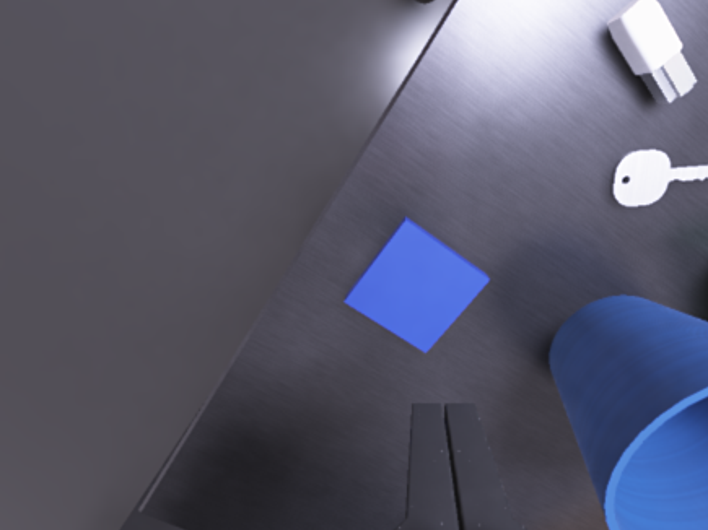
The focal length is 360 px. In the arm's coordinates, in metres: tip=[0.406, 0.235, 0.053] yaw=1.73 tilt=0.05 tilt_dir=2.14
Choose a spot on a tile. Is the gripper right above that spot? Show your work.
Tile: at (415, 285)
Going straight down, the gripper lands at: (419, 302)
Error right in the picture ≈ -0.002 m
Error up in the picture ≈ 0.008 m
Picture right, in the arm's axes = (cos(yaw), sin(yaw)) = (cos(1.73), sin(1.73)) = (-0.159, 0.987)
Picture up, in the arm's axes = (-sin(yaw), cos(yaw)) = (-0.987, -0.159)
Move = error right * picture right + error up * picture up = -0.002 * (-0.159, 0.987) + 0.008 * (-0.987, -0.159) = (-0.008, -0.003) m
Target = tip + move = (0.406, 0.235) + (-0.008, -0.003) = (0.398, 0.232) m
Length of the move = sqrt((-0.008)^2 + (-0.003)^2) = 0.009 m
Lined up (within 0.02 m)? 0.009 < 0.02, so yes
